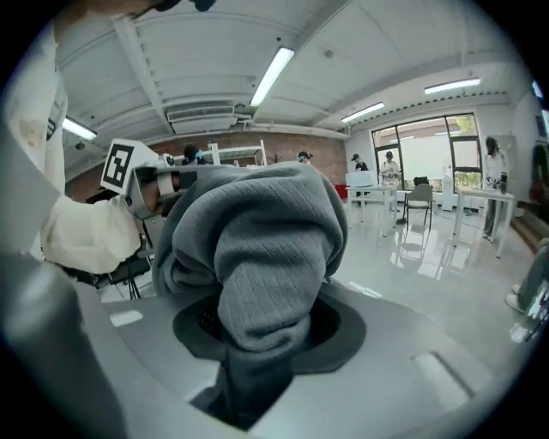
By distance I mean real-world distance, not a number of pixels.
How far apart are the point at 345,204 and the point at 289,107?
329.5 centimetres

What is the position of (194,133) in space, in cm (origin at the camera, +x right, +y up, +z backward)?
(-182.3, 197.5, -252.0)

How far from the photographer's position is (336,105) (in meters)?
2.51

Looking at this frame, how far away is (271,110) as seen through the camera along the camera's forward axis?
8.755ft

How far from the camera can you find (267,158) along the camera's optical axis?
134.11 inches

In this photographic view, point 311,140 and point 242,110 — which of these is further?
point 311,140

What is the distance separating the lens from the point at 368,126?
10.935ft

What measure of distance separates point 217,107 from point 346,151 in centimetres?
470.5

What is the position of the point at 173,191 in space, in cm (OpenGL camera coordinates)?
(-12.2, 3.1, -14.0)

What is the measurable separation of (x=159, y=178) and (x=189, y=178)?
0.129 feet

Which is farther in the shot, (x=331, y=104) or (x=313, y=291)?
(x=331, y=104)

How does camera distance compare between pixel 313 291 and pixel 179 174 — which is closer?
pixel 313 291

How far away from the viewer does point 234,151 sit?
2.56 meters

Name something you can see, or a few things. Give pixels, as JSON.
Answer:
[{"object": "grey sweater", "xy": [257, 249]}]

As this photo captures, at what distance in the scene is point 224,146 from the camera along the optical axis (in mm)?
2937

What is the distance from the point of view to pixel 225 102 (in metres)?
2.02

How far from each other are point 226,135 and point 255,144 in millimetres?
796

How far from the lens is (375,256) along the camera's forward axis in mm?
1350
